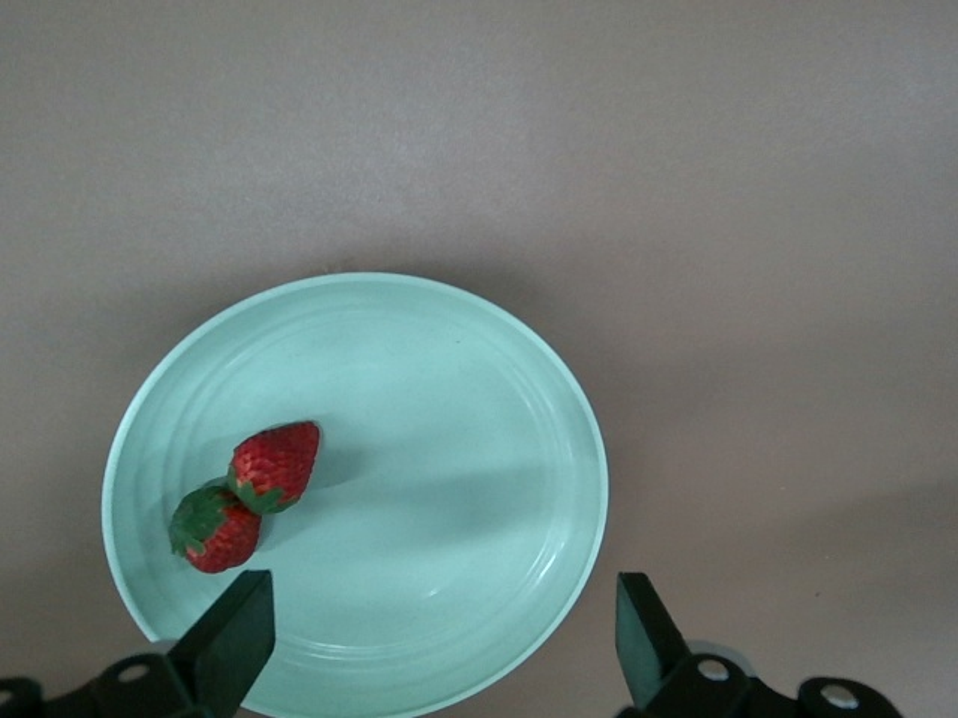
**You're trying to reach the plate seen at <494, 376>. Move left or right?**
Right, I think.

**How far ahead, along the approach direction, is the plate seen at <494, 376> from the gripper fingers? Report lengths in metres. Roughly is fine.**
Around 0.09 metres forward.

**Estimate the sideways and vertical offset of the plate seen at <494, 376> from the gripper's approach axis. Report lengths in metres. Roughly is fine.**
Shift 0.01 metres right and 0.05 metres up.

